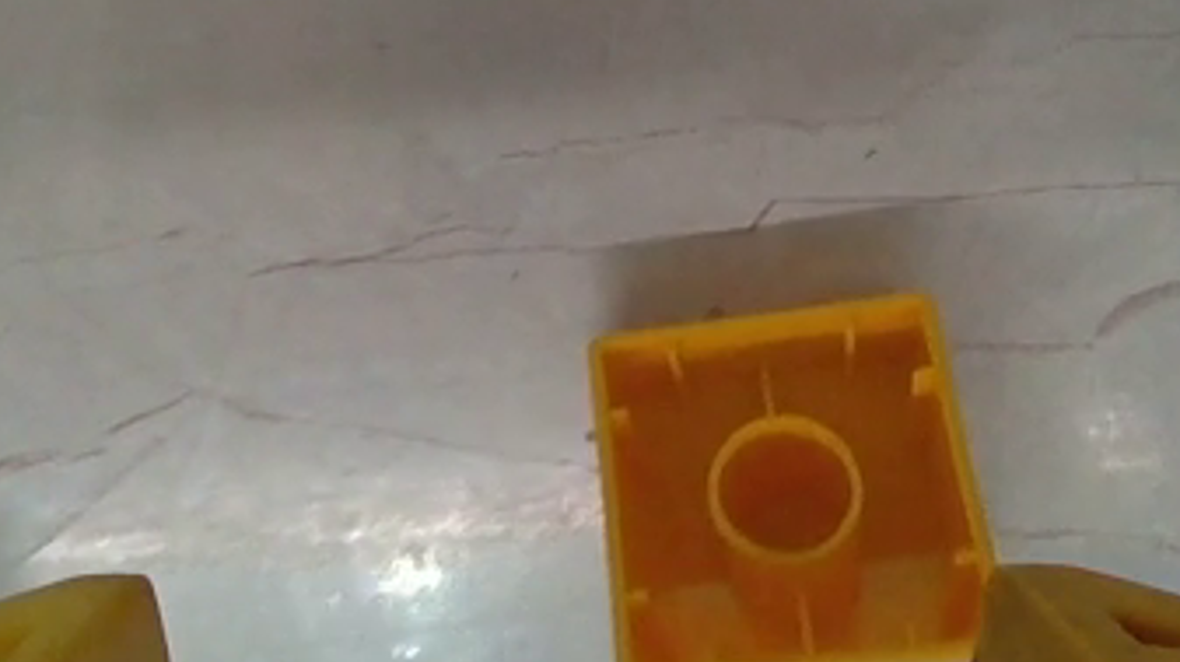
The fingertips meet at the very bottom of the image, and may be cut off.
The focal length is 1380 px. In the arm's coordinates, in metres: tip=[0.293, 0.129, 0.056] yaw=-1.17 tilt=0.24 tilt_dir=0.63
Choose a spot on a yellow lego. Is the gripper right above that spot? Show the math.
Yellow lego: at (796, 530)
Spot straight below the gripper: (582, 445)
Error right in the image ≈ 0.019 m
Error up in the image ≈ -0.009 m
Image right, in the arm's axes = (cos(yaw), sin(yaw)) = (cos(-1.17), sin(-1.17)) = (0.390, -0.921)
Image up, in the arm's axes = (-sin(yaw), cos(yaw)) = (0.921, 0.390)
Move = error right × image right + error up × image up = 0.019 × (0.390, -0.921) + (-0.009) × (0.921, 0.390) = (-0.001, -0.021) m
Goal = tip + move = (0.293, 0.129) + (-0.001, -0.021) = (0.292, 0.108) m
Length of the move = √((-0.001)² + (-0.021)²) = 0.021 m
Lined up (within 0.02 m)? 0.021 ≥ 0.02, so no
